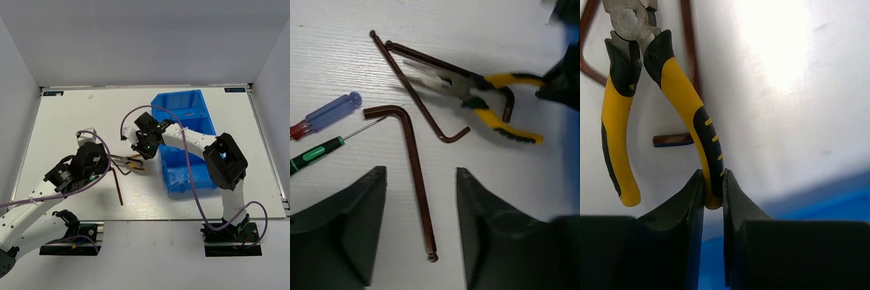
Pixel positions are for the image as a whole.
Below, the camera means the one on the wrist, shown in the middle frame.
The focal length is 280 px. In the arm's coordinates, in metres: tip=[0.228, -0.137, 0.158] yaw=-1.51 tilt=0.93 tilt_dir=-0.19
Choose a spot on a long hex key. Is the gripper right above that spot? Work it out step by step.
Long hex key: at (417, 182)
Going straight down, the gripper lands at: (382, 158)
Error right in the picture ~ 0.037 m
Error up in the picture ~ -0.025 m
Picture right, in the arm's axes = (cos(yaw), sin(yaw)) = (cos(-1.51), sin(-1.51)) = (0.061, -0.998)
Picture up, in the arm's axes = (-sin(yaw), cos(yaw)) = (0.998, 0.061)
Move = error right * picture right + error up * picture up = 0.037 * (0.061, -0.998) + (-0.025) * (0.998, 0.061) = (-0.023, -0.038) m
New position = tip + move = (0.228, -0.137) + (-0.023, -0.038) = (0.205, -0.175) m
Distance to move = sqrt((-0.023)**2 + (-0.038)**2) = 0.044 m
Lined up (within 0.02 m)? 0.044 >= 0.02, so no
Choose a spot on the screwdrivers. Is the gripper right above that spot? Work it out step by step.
Screwdrivers: at (294, 160)
Going straight down, the gripper lands at: (382, 158)
Error right in the picture ~ -0.084 m
Error up in the picture ~ -0.001 m
Picture right, in the arm's axes = (cos(yaw), sin(yaw)) = (cos(-1.51), sin(-1.51)) = (0.061, -0.998)
Picture up, in the arm's axes = (-sin(yaw), cos(yaw)) = (0.998, 0.061)
Move = error right * picture right + error up * picture up = -0.084 * (0.061, -0.998) + (-0.001) * (0.998, 0.061) = (-0.006, 0.084) m
New position = tip + move = (0.228, -0.137) + (-0.006, 0.084) = (0.222, -0.053) m
Distance to move = sqrt((-0.006)**2 + 0.084**2) = 0.084 m
Lined up (within 0.02 m)? 0.084 >= 0.02, so no
